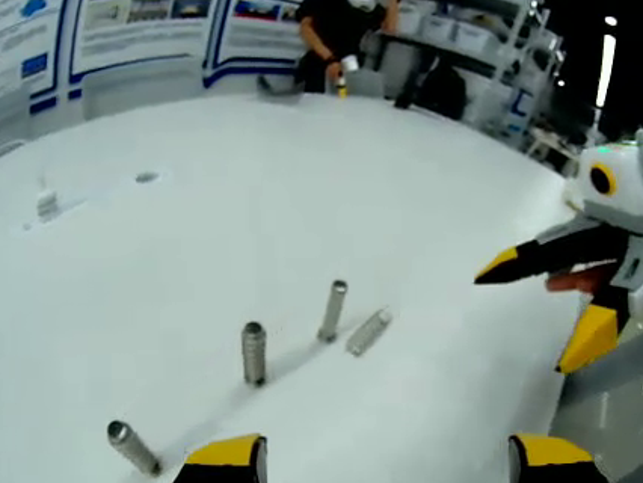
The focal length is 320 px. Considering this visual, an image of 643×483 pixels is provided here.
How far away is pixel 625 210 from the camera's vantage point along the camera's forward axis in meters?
0.153

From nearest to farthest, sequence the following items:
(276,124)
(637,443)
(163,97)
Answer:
1. (637,443)
2. (276,124)
3. (163,97)

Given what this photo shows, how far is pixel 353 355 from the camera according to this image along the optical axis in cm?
24.7

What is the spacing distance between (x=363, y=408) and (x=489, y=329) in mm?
173

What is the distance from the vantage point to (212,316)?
25.9 centimetres

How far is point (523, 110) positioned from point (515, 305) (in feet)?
11.873

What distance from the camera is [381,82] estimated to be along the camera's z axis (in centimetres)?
163.1

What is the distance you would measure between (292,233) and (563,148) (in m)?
6.048

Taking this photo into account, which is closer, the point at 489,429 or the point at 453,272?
the point at 489,429

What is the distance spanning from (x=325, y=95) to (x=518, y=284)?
4.045 feet

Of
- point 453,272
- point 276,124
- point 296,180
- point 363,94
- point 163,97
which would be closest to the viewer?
point 453,272

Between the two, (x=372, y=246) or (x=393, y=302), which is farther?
(x=372, y=246)

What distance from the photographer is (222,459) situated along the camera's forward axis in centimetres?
7.5

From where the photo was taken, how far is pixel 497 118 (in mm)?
2494

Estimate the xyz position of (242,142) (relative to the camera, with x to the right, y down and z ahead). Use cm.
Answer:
(-16.7, -20.4, 62.6)

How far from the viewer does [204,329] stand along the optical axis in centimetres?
24.5

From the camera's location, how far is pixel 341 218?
42.6 cm

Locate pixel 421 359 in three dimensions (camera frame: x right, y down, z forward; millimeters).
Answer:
(85, 101, 250)

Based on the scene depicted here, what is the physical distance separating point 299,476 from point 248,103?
103.4 centimetres

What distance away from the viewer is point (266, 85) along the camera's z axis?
3.293ft

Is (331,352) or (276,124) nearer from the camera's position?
(331,352)

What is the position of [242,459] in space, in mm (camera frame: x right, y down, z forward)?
(-27, 62, 77)

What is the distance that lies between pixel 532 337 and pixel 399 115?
117.7 cm
